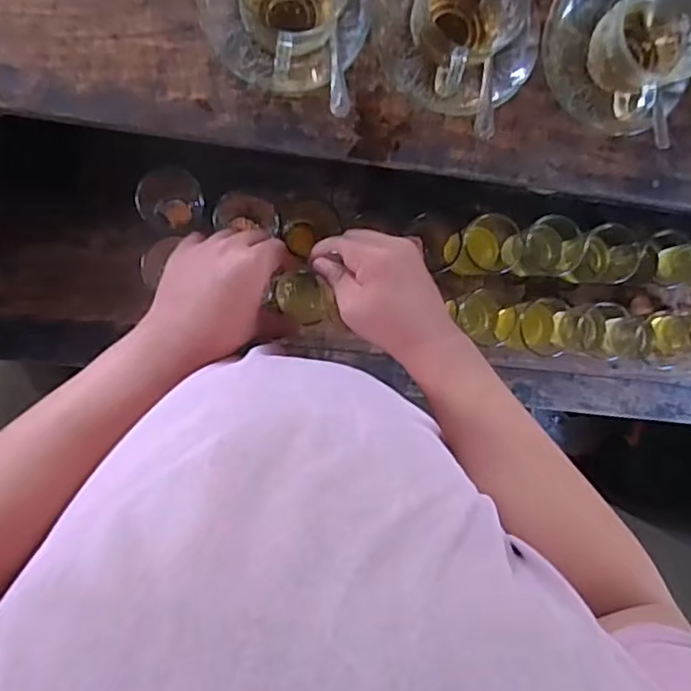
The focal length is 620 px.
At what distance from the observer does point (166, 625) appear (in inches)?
9.41

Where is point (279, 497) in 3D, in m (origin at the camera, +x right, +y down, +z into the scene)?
(-0.034, 0.077, 0.316)

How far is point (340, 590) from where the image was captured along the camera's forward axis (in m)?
0.274

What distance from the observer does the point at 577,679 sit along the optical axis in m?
0.252

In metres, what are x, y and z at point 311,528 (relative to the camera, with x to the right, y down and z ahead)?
(-0.017, 0.089, 0.304)

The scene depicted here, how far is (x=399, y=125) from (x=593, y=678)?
0.426m

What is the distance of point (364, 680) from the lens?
23.3 cm

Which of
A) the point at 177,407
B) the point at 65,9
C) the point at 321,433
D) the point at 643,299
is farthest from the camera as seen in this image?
the point at 643,299

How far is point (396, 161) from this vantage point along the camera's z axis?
531mm

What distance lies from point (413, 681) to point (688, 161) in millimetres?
523

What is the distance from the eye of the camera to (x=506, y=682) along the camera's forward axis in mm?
239

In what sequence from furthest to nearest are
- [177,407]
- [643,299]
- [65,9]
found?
1. [643,299]
2. [65,9]
3. [177,407]

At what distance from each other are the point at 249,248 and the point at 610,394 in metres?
0.456

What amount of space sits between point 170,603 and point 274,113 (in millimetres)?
400

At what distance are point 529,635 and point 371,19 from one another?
1.513 feet

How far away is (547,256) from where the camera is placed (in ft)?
2.221

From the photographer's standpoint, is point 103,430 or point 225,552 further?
point 103,430

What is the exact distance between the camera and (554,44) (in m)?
0.526

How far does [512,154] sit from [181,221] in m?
0.331

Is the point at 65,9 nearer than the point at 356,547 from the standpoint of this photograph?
No

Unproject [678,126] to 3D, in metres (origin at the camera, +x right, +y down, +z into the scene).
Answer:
(0.295, -0.195, 0.560)

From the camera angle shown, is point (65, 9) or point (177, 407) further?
point (65, 9)

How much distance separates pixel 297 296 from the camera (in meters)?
0.629
